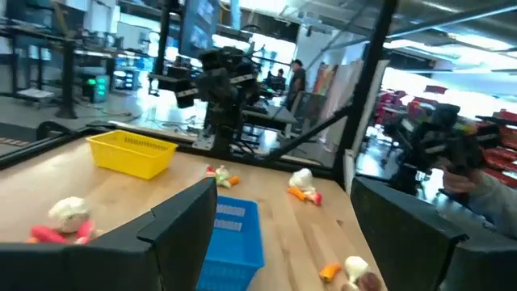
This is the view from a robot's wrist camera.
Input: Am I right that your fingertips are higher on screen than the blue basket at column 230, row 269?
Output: yes
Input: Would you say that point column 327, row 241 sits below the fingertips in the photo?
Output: yes
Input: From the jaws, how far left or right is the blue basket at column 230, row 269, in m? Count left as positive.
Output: 0.04
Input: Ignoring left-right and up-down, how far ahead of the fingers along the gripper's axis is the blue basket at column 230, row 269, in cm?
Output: 13
